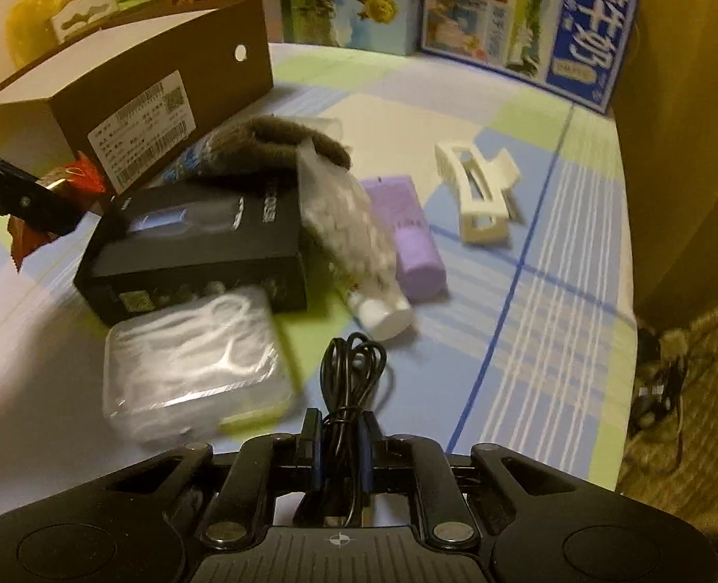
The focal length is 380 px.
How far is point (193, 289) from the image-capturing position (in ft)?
0.60

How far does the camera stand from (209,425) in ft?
0.53

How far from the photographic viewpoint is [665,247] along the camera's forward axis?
1.862 ft

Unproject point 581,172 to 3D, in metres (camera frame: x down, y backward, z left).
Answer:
(-0.116, -0.309, -0.209)

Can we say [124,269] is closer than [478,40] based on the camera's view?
Yes

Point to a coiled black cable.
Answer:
(353,378)

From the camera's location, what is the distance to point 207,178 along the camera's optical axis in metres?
0.21

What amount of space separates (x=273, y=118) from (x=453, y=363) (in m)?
0.16

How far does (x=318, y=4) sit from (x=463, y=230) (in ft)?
1.51

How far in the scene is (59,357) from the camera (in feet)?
0.60

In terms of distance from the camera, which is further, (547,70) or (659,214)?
(659,214)

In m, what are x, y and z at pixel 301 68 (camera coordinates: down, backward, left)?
(-0.293, -0.443, 0.070)

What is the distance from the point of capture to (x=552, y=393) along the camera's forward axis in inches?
7.05

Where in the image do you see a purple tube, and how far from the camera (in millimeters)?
(416,238), 208 millimeters

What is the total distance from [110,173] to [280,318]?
7.58 inches

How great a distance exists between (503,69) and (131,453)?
57.7 cm

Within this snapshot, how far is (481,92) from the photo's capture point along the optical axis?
405 millimetres

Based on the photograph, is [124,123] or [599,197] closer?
[124,123]

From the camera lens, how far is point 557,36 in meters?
0.37
